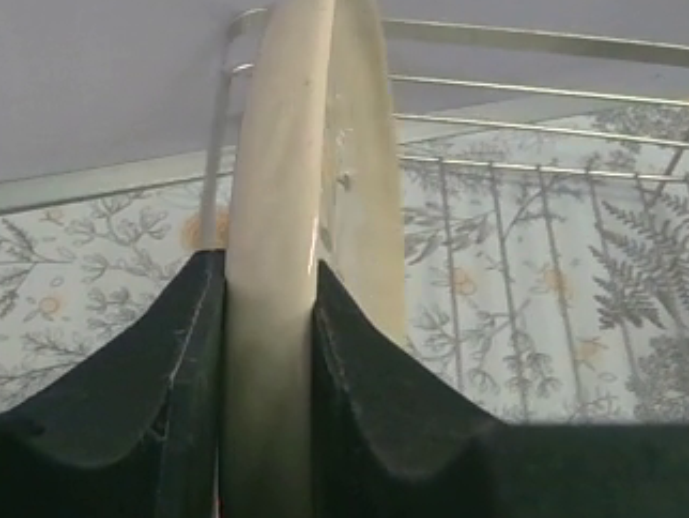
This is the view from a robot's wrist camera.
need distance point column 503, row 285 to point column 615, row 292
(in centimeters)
6.7cm.
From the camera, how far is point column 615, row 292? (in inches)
19.8in.
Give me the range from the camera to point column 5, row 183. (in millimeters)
458mm.
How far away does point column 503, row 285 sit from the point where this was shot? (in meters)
0.488m.
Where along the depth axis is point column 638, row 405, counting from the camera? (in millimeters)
469mm.
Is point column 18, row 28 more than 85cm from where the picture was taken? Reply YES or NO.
NO.
